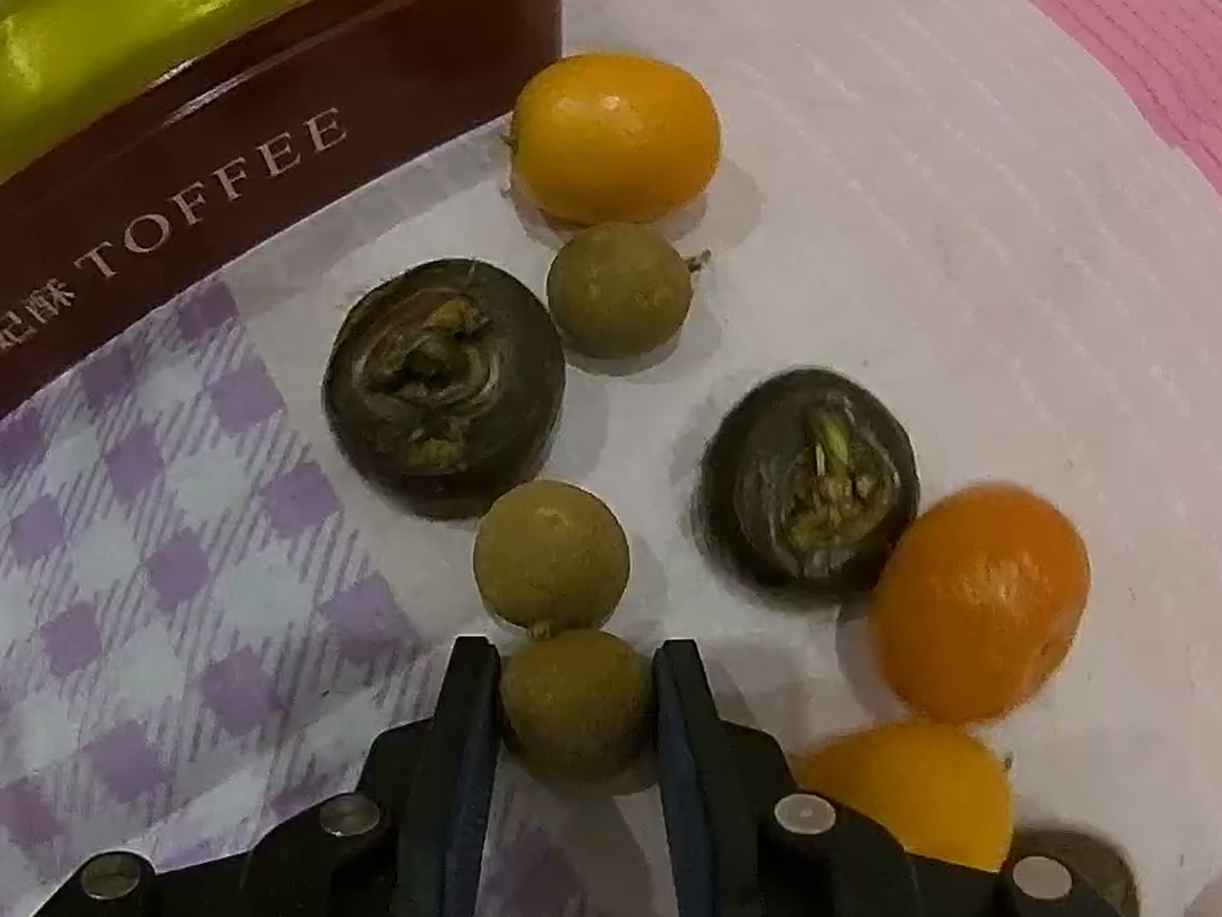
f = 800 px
If a tool sweeps the kiwi near x=574, y=693 rightward in the camera image, does the kiwi near x=574, y=693 get closer to the fruit group near x=983, y=589? -> Yes.
Which direction, left or right, should a viewer glance to move from the kiwi near x=574, y=693 over to the fruit group near x=983, y=589 in this picture? -> Right.
